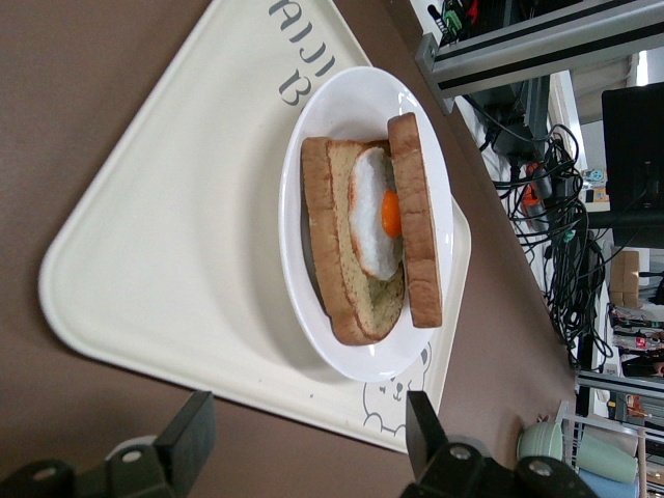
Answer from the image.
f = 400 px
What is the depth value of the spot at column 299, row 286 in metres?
0.234m
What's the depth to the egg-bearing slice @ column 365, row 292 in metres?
0.273m
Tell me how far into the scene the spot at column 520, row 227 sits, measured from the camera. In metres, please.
0.715m
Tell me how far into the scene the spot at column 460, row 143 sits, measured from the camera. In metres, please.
0.495m
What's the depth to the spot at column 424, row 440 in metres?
0.117m
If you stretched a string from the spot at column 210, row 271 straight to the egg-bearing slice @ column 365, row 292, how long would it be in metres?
0.106m
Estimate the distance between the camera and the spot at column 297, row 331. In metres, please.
0.271m
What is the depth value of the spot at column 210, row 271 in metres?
0.216m
